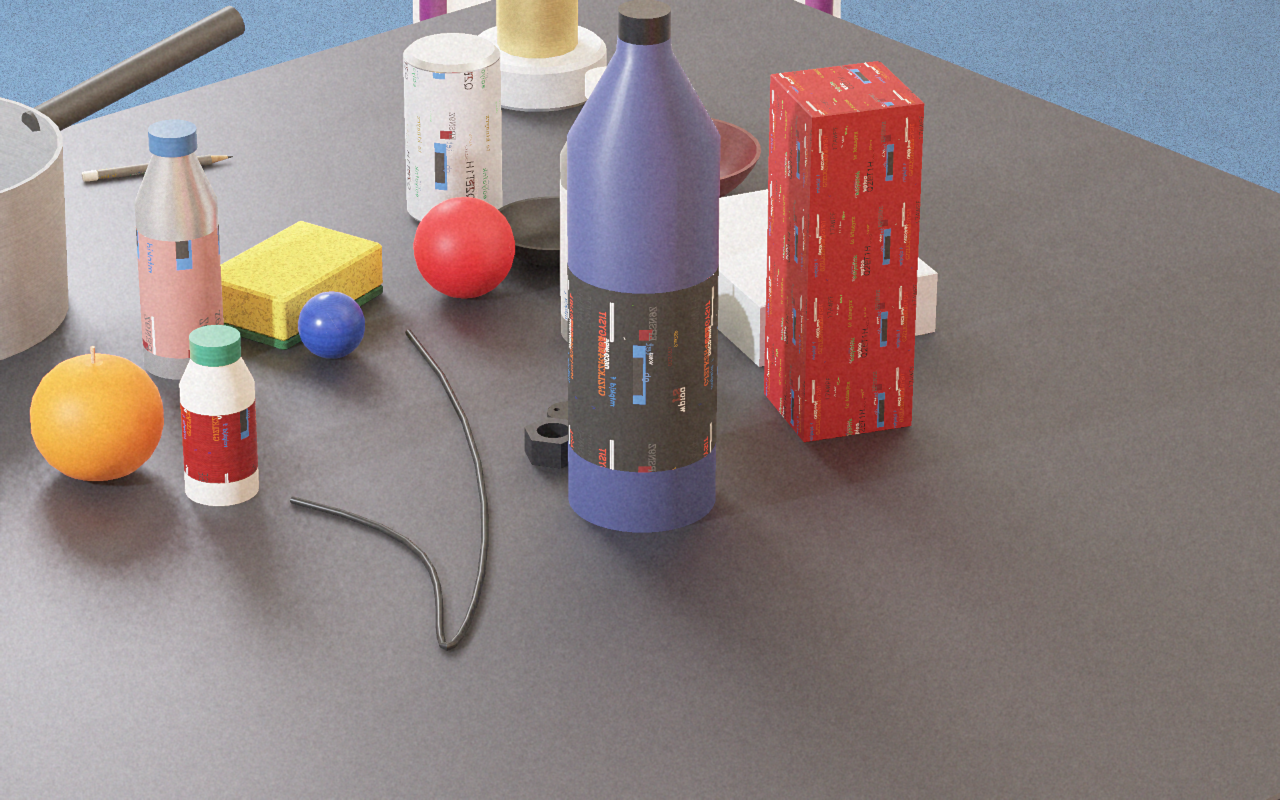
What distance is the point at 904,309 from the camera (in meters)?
2.390

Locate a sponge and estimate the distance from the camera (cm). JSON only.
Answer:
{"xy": [295, 278], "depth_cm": 253.4}

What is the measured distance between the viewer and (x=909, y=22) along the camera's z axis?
215.01 inches

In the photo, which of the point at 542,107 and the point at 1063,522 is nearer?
the point at 1063,522

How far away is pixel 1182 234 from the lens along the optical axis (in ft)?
8.826

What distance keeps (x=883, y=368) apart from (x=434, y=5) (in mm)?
1531

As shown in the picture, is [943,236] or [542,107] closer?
[943,236]

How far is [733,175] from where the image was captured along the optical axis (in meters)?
2.691

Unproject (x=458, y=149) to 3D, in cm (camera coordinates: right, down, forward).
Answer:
(-12.3, -17.0, 266.0)

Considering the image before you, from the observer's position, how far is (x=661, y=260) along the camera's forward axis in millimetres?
2228

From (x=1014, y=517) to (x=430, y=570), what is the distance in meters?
0.350

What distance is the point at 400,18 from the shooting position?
546.7cm

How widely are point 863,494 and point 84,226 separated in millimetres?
645

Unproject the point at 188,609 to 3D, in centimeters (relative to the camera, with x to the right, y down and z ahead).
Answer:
(-25.6, 11.9, 222.2)

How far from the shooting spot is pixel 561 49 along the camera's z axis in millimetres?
2885

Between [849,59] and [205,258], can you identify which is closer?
[205,258]

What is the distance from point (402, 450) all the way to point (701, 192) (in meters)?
0.291

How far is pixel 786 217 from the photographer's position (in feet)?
7.809
